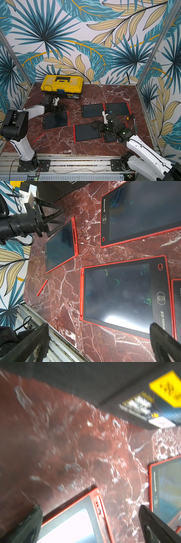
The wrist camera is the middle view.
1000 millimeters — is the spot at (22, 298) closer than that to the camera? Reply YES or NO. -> YES.
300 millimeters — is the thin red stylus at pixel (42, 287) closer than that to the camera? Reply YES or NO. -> NO.
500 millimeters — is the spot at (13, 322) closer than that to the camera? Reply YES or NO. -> NO.
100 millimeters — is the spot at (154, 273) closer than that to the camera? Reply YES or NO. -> NO.
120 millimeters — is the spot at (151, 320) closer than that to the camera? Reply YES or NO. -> NO.
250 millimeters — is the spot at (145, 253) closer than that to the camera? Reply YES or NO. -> YES.
